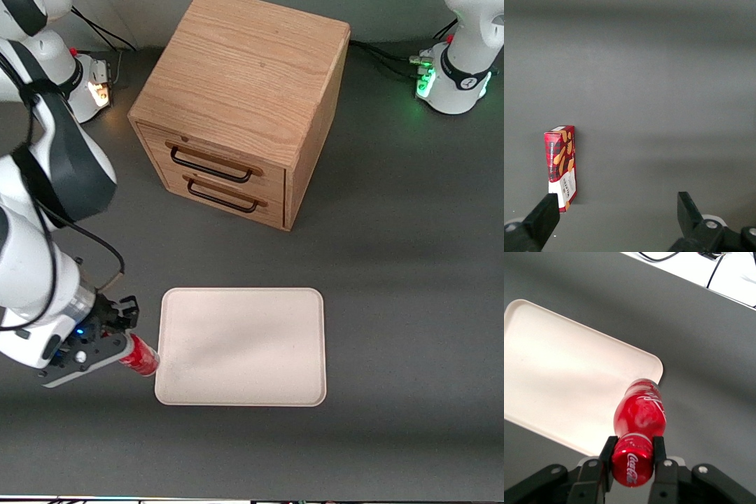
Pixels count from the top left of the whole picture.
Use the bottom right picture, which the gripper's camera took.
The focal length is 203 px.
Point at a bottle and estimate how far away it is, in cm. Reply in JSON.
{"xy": [640, 415], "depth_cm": 16.0}
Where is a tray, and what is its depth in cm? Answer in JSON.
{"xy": [554, 373], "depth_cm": 45.1}
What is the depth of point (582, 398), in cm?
45.2
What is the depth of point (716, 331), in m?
0.45
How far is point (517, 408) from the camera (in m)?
0.45
